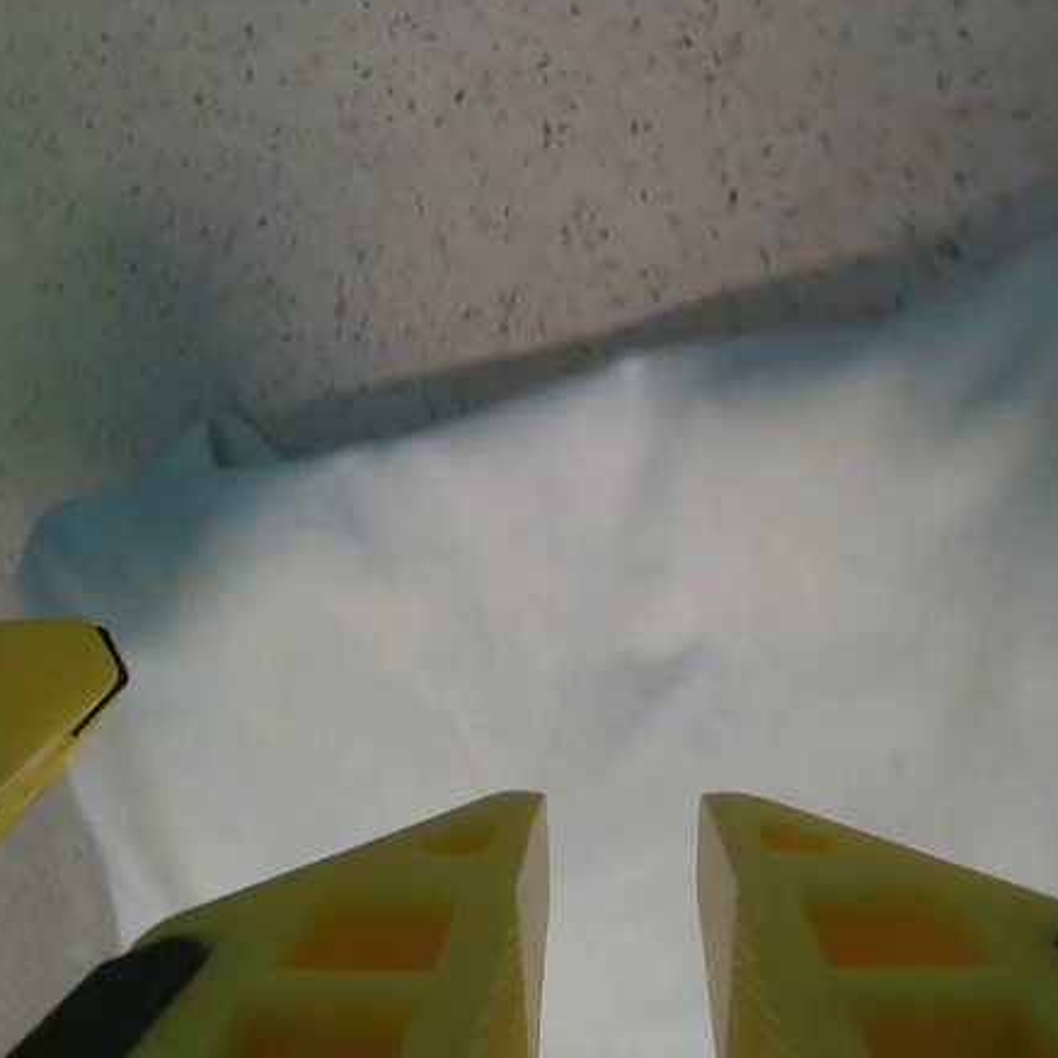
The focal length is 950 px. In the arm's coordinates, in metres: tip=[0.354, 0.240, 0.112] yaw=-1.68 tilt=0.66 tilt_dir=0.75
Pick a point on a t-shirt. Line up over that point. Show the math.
T-shirt: pixel (848, 550)
Spot straight below the gripper: (888, 645)
Error right in the image ≈ -0.008 m
Error up in the image ≈ 0.018 m
Image right, in the arm's axes = (cos(yaw), sin(yaw)) = (cos(-1.68), sin(-1.68)) = (-0.109, -0.994)
Image up, in the arm's axes = (-sin(yaw), cos(yaw)) = (0.994, -0.109)
Move = error right × image right + error up × image up = -0.008 × (-0.109, -0.994) + 0.018 × (0.994, -0.109) = (0.019, 0.006) m
Goal = tip + move = (0.354, 0.240) + (0.019, 0.006) = (0.373, 0.246) m
Distance to move = √(0.019² + 0.006²) = 0.01992 m
Lined up before the move (within 0.02 m)? 0.01992 < 0.02, so yes
